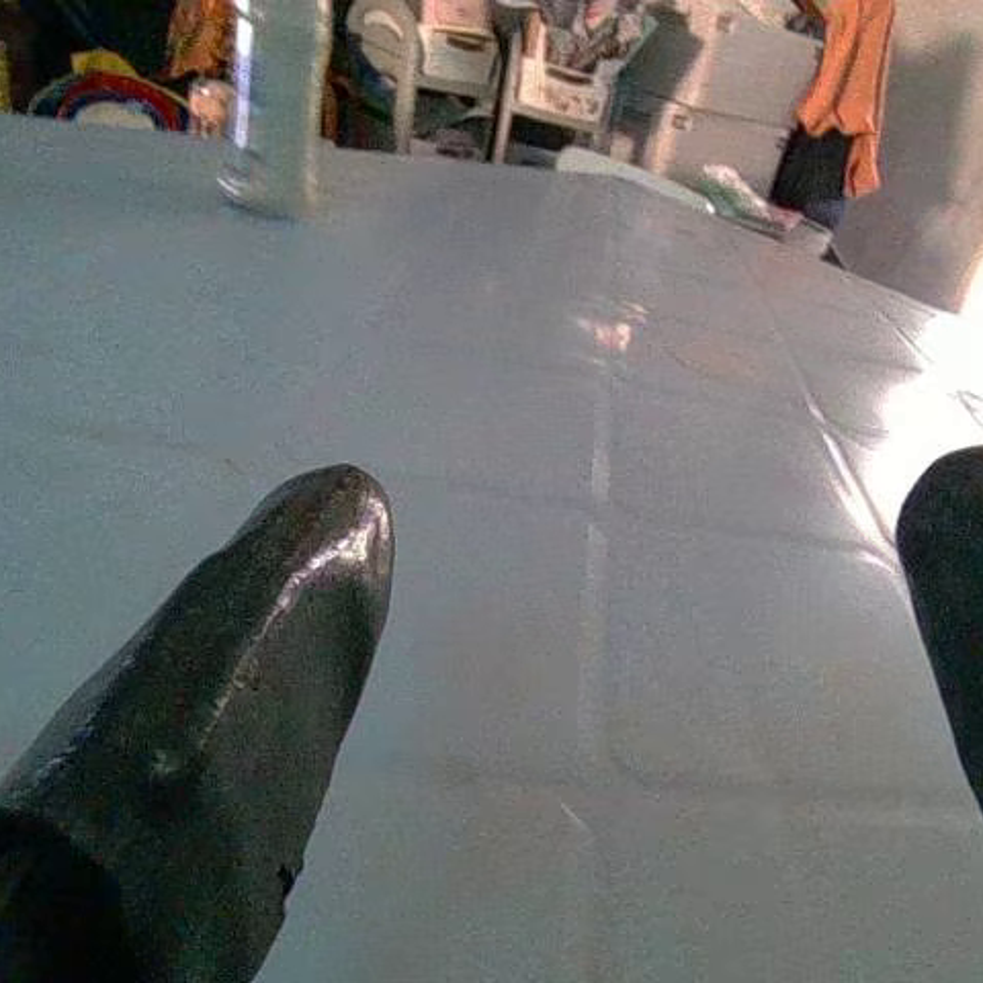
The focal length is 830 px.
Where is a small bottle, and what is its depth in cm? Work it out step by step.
Position in the image: (283, 35)
Edge pixels: (234, 102), (320, 110)
Apparent size = √((320 − 234)² + (110 − 102)²) = 86 px
True size ≈ 4.3 cm
Depth = focal length × true size ÷ apparent size = 830 × 4.3 ÷ 86 = 41.5 cm
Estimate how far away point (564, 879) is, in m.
0.15
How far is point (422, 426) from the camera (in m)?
0.29
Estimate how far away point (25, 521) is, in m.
0.20
